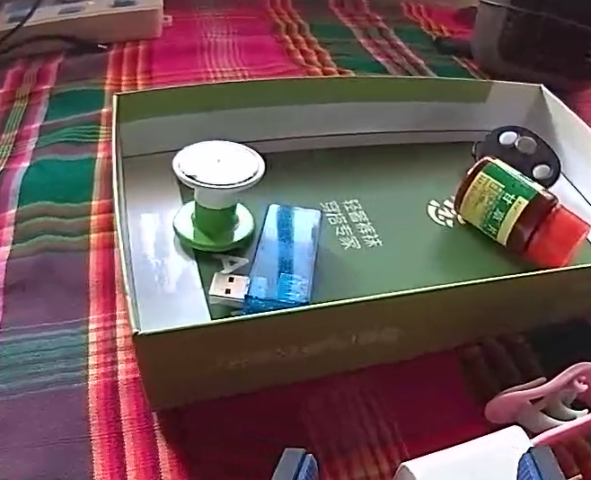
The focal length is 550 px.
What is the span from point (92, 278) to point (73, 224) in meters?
0.035

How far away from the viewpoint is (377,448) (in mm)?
158

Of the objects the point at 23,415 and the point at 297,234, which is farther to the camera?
the point at 297,234

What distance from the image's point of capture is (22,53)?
0.361 metres

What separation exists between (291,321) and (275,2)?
1.350 ft

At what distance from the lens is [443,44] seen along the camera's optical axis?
444 mm

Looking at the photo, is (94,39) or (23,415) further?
(94,39)

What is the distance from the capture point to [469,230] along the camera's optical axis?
9.53 inches

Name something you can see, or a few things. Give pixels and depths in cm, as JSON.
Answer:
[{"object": "red-capped bottle", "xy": [517, 208], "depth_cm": 21.5}, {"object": "black key fob", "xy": [522, 150], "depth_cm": 26.1}, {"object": "green-and-white spool", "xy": [216, 191], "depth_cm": 19.4}, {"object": "blue USB stick", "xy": [279, 258], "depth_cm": 19.2}, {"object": "power strip", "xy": [103, 22], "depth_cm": 37.2}, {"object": "green box", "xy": [414, 339], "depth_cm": 17.5}]

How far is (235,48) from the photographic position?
1.270 ft

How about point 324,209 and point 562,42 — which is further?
point 562,42

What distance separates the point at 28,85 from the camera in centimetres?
32.5

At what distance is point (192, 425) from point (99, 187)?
131mm

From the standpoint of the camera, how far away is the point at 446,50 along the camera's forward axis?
1.440ft

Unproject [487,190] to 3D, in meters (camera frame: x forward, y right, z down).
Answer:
(0.223, 0.080, -0.022)

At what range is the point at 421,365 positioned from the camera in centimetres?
18.3

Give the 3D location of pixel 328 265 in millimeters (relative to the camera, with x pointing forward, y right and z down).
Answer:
(215, 13, 10)

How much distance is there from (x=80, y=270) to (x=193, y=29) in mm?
274
